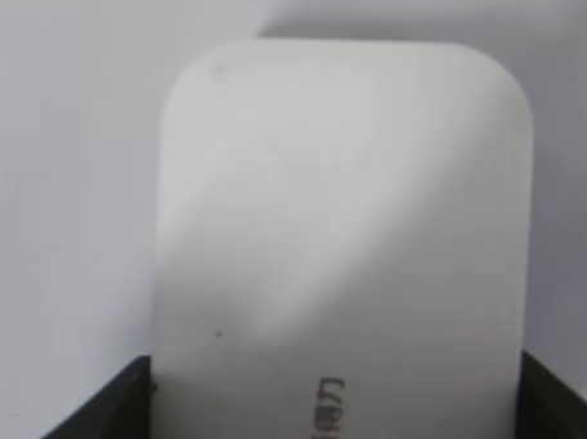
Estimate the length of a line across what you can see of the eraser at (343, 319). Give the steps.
Physical size ≈ 6.2 cm
Opposite edges: (154, 313), (521, 326)
Size in the image = √((521 - 154)² + (326 - 313)²) = 367 px
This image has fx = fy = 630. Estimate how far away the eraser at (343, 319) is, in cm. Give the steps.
Depth = focal length × physical size / size in the image = 630 × 6.2 / 367 = 10.6 cm
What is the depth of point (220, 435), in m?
0.108
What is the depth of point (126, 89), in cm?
13.8
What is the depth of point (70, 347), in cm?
14.6
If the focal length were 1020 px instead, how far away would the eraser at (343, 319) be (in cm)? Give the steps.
Depth = focal length × physical size / size in the image = 1020 × 6.2 / 367 = 17.2 cm
